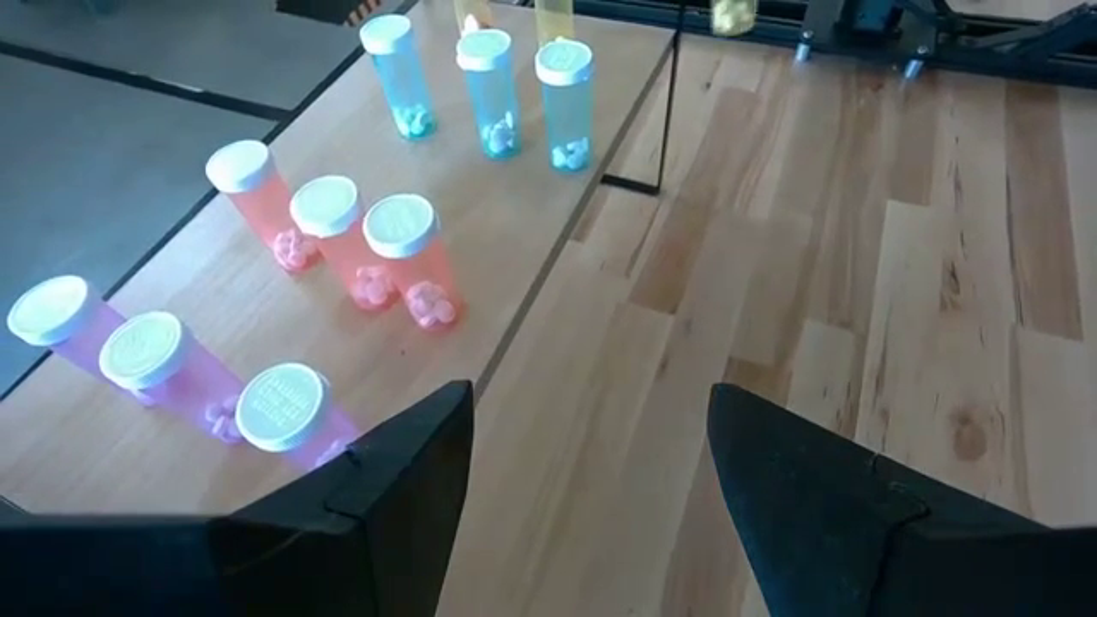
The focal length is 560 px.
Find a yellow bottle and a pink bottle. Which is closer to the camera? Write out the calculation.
Yellow bottle: pixel (551, 26), depth ~ 37.1 cm
Pink bottle: pixel (242, 172), depth ~ 23.0 cm
Comparison: 23.0 < 37.1
Answer: pink bottle
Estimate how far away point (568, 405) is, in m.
0.377
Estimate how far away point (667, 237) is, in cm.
45.5
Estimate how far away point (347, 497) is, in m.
0.062
